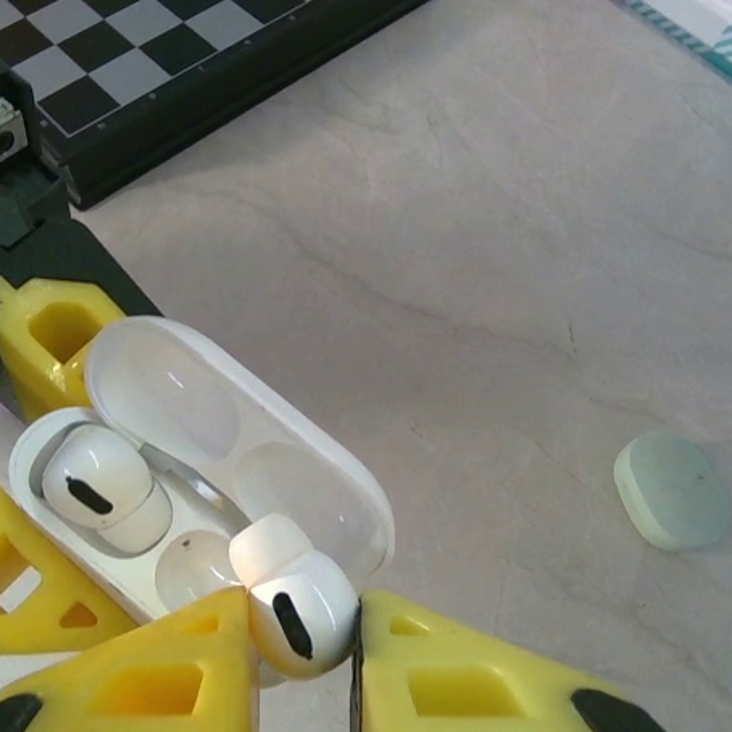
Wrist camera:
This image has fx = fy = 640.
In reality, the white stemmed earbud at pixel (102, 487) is 1.4 cm wide.
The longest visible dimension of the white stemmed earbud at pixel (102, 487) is 2.1 cm.
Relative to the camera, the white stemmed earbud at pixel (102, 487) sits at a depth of 9.5 cm.
